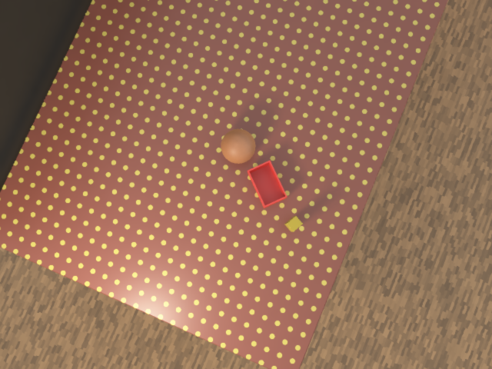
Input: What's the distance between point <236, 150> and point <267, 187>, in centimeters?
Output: 10.6
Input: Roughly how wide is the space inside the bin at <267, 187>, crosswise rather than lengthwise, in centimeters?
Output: 4.2
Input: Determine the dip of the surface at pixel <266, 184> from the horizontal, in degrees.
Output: 0
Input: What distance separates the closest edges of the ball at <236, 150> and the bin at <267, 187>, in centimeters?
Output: 1.8
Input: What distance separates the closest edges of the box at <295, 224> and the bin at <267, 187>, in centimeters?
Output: 3.8
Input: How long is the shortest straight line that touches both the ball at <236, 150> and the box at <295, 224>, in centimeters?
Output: 13.8
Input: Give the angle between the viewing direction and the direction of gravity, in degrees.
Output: 6
